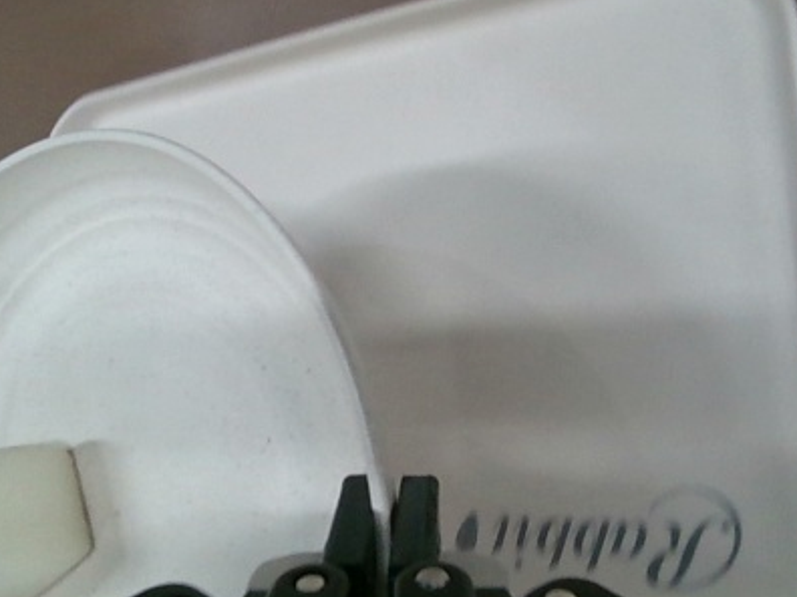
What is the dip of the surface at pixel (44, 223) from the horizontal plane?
Approx. 40 deg.

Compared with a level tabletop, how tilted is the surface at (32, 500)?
Approx. 70 deg.

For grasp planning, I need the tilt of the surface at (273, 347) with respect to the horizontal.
Approx. 5 deg.

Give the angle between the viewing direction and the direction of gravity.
Approx. 30 deg.

